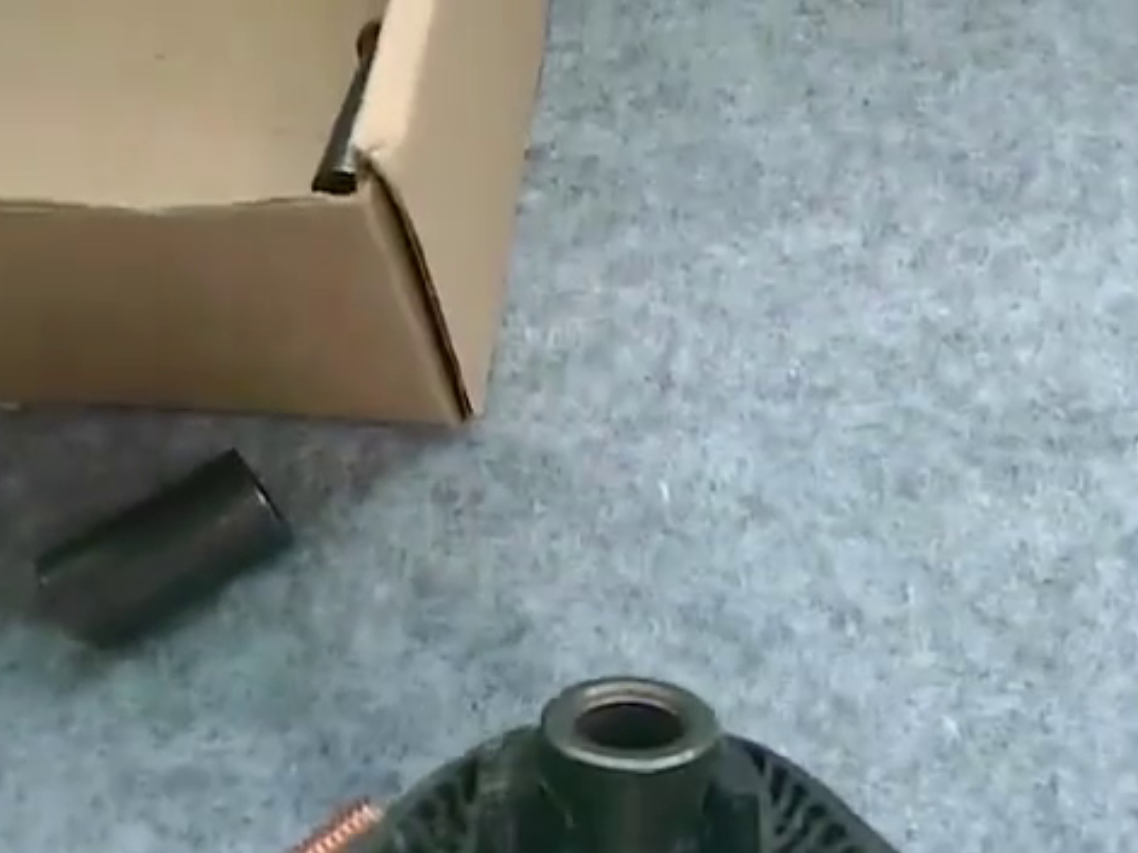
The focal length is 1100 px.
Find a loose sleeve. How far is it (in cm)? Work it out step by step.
Pixel: (170, 544)
Opposite edges: (128, 508), (187, 611)
Size in pixels = √((187 - 128)² + (611 - 508)²) = 119 px
Actual size ≈ 1.8 cm
Depth = focal length · actual size / size in pixels = 1100 · 1.8 / 119 = 16.6 cm
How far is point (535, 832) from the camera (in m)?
0.112
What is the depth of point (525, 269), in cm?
21.1
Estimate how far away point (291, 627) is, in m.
0.180
